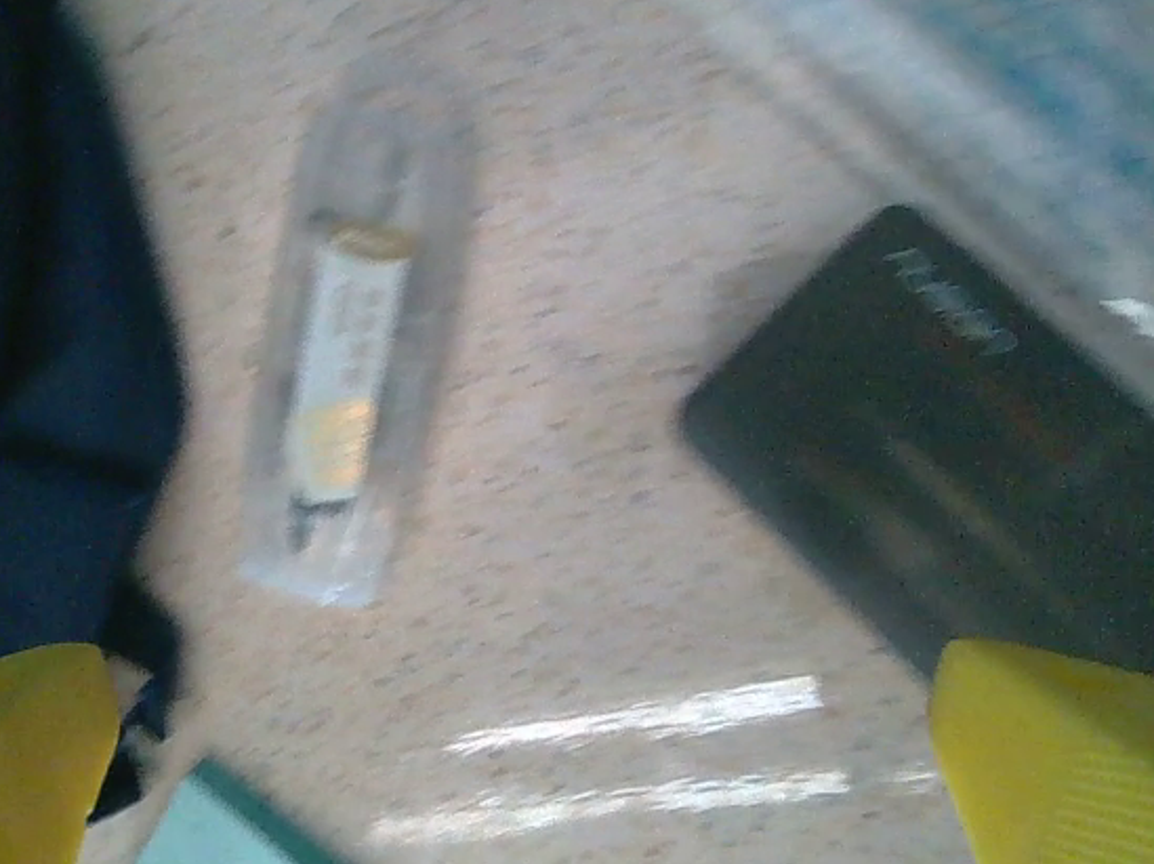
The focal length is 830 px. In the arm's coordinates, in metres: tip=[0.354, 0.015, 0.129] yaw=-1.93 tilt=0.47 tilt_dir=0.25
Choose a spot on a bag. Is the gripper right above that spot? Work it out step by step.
Bag: pixel (7, 413)
Going straight down, the gripper lands at: (650, 482)
Error right in the image ≈ -0.173 m
Error up in the image ≈ 0.016 m
Image right, in the arm's axes = (cos(yaw), sin(yaw)) = (cos(-1.93), sin(-1.93)) = (-0.352, -0.936)
Image up, in the arm's axes = (-sin(yaw), cos(yaw)) = (0.936, -0.352)
Move = error right · image right + error up · image up = -0.173 · (-0.352, -0.936) + 0.016 · (0.936, -0.352) = (0.076, 0.156) m
Goal = tip + move = (0.354, 0.015) + (0.076, 0.156) = (0.430, 0.171) m
Distance to move = √(0.076² + 0.156²) = 0.174 m
Lined up (within 0.02 m)? 0.174 ≥ 0.02, so no
